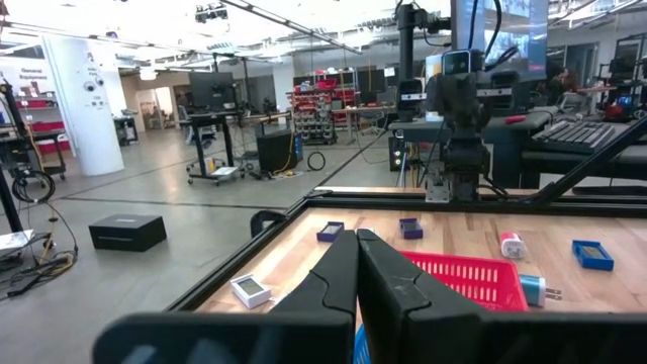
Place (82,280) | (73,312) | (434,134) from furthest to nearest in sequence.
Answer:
(82,280)
(73,312)
(434,134)

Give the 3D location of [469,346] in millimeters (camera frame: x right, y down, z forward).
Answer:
(17, 19, 39)

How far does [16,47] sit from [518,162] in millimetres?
6293

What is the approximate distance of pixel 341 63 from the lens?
5.115 metres

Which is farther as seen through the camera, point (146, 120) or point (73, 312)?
point (146, 120)

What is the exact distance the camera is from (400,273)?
0.073 metres

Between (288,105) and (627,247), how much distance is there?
5.143m

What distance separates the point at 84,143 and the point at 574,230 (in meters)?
5.905

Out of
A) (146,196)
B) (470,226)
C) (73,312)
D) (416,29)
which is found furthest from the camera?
(146,196)

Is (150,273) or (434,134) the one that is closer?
(434,134)

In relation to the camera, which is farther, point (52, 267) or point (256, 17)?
point (256, 17)

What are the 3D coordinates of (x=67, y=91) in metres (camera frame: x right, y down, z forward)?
(-3.669, -1.323, 4.580)

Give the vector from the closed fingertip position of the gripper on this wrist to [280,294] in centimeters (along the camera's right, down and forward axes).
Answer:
(-7.5, 13.6, 35.2)

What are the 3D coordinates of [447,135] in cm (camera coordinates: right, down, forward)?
(25.8, -10.4, 69.6)

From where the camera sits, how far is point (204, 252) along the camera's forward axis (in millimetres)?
2469

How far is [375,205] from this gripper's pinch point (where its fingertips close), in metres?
0.663

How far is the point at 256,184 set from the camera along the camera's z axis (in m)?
4.173

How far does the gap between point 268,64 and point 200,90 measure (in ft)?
5.948

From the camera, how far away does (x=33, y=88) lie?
4673 millimetres

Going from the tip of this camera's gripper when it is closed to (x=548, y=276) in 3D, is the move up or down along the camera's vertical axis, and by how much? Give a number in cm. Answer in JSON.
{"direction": "down", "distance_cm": 10.8}

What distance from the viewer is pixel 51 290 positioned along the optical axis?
2.099 m

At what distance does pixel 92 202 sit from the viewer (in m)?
3.882

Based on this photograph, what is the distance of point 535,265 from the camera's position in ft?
1.567

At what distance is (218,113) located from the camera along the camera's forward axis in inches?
148.62

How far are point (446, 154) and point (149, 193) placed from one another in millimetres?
4249

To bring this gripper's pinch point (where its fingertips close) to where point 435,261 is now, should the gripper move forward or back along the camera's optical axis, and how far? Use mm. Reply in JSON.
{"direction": "forward", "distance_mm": 304}

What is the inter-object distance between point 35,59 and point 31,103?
644 millimetres
